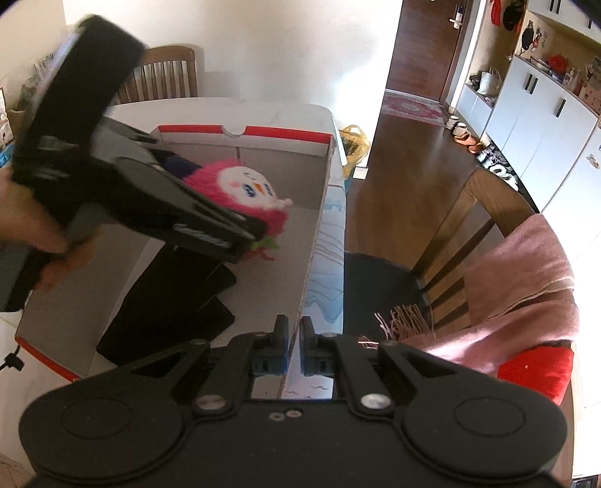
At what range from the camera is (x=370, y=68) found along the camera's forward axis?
1.015 metres

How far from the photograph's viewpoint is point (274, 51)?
3.235 feet

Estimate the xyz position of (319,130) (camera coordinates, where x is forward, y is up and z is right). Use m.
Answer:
(0.475, 0.230, 0.042)

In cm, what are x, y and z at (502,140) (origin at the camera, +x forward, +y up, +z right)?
(164.7, 91.9, 164.9)

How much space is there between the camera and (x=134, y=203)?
11.8 centimetres

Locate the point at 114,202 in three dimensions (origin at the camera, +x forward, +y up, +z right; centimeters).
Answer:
(11.7, 2.6, -9.1)

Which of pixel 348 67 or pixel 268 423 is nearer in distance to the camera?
pixel 268 423

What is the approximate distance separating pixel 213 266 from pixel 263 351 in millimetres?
210

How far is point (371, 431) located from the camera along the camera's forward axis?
48 millimetres

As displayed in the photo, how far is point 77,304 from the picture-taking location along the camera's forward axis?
8.02 inches

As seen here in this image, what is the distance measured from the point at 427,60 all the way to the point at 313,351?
3.161 metres

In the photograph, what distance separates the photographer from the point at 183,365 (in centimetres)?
7.0

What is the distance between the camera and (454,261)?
21.59 inches

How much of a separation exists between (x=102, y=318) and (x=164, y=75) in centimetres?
125.7

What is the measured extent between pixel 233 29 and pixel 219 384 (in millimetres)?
1334

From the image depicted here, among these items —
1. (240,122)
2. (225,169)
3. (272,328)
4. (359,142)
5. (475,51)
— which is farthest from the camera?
(475,51)

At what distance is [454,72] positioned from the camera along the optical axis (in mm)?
2094

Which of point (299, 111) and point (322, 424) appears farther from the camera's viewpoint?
point (299, 111)

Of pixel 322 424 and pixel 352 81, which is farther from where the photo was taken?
pixel 352 81

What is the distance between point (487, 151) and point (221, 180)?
2.445 meters

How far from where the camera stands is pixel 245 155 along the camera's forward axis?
294 millimetres

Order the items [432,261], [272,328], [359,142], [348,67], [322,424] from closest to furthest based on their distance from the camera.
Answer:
[322,424] < [272,328] < [432,261] < [348,67] < [359,142]

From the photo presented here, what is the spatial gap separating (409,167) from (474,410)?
1.921 m
